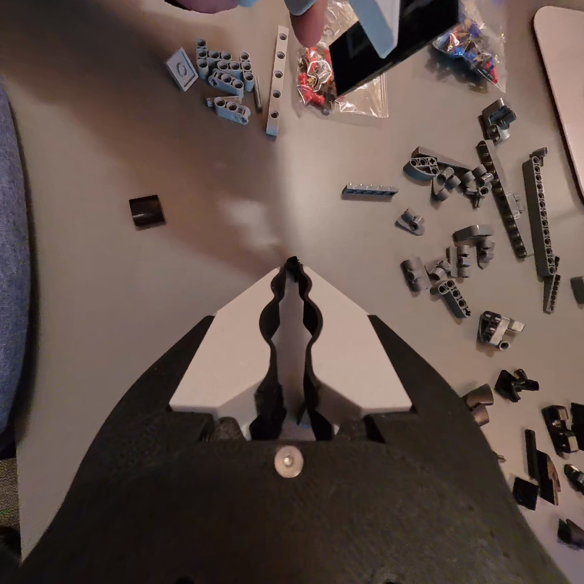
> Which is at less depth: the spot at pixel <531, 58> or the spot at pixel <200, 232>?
The spot at pixel <200, 232> is nearer.
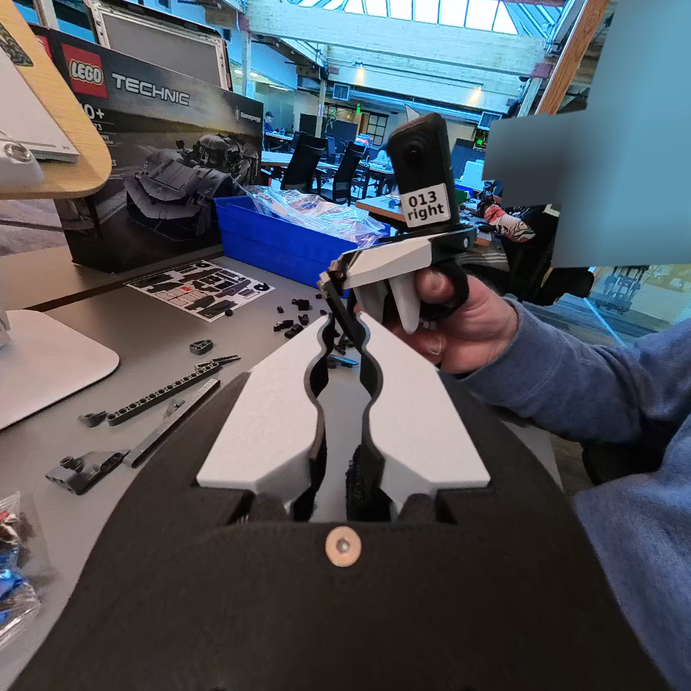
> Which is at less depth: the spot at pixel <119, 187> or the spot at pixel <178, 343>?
The spot at pixel <178, 343> is nearer.
